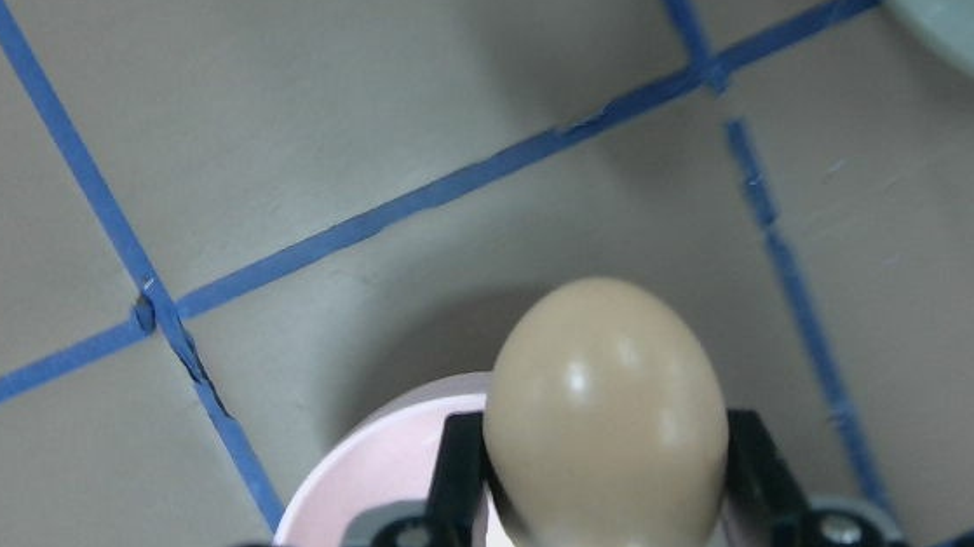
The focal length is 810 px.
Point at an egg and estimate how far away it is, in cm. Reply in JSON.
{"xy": [605, 418], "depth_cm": 13.8}
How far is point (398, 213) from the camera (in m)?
0.327
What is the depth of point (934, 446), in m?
0.351
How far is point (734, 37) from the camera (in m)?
0.318
